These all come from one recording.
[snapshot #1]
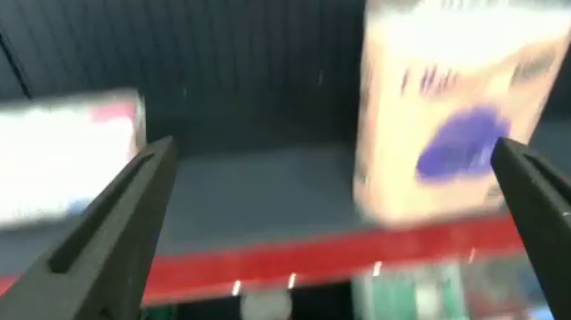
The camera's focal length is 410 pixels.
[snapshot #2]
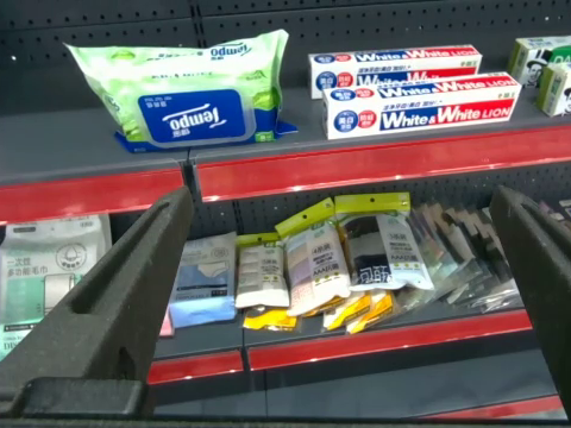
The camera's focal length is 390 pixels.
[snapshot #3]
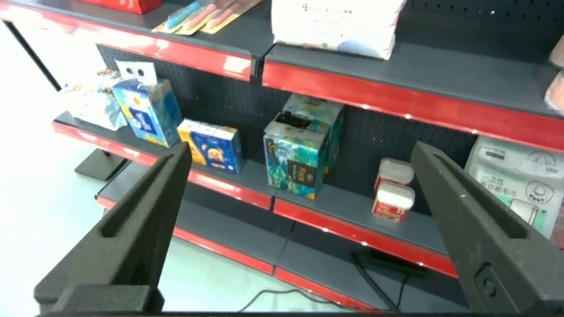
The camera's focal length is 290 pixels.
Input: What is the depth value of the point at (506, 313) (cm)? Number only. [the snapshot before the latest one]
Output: 69.2
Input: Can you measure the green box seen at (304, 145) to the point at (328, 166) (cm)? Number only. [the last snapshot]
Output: 17.2
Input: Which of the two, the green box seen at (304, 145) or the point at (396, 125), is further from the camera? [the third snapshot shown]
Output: point at (396, 125)
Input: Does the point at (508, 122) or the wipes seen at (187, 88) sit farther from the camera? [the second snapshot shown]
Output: point at (508, 122)
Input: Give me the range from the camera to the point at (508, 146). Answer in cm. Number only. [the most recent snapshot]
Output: 61.8
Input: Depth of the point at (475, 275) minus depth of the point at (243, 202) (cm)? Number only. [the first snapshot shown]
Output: 33.8
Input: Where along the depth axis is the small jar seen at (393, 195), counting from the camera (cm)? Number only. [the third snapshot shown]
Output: 66.2
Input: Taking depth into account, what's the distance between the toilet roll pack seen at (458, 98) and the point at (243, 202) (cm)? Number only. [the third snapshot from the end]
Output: 21.9
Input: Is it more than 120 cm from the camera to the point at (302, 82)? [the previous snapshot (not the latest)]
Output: no
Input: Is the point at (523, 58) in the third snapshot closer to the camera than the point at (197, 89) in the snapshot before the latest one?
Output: no
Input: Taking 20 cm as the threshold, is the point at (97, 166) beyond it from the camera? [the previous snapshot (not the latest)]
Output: yes
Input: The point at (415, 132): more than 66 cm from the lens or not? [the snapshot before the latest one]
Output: no
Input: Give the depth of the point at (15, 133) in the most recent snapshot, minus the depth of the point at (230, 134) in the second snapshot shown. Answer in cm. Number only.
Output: 110.8
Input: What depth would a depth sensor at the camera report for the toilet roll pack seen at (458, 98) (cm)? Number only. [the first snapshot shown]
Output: 30.0
